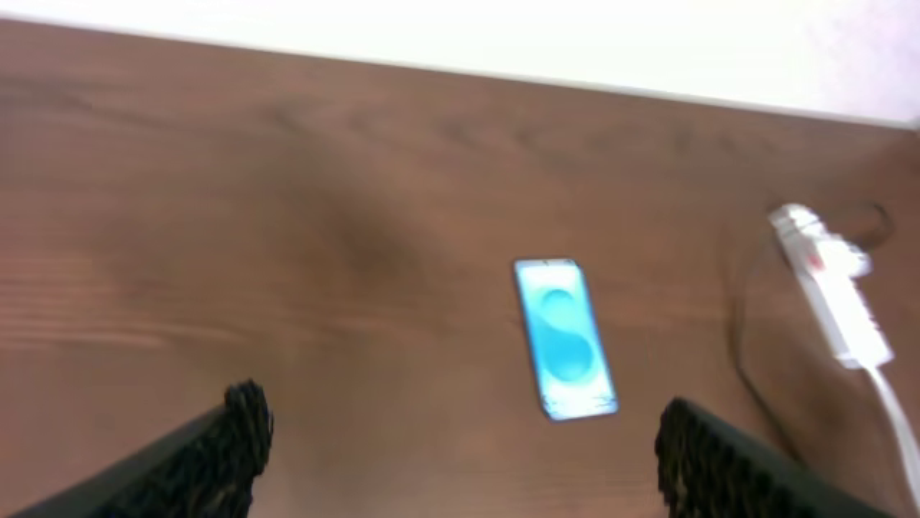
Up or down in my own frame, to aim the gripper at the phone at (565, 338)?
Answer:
down
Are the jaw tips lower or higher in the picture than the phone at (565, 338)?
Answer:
lower
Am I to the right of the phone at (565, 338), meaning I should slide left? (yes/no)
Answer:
no
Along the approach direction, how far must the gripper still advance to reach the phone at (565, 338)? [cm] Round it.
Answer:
32 cm
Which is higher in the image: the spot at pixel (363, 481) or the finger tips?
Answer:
the finger tips
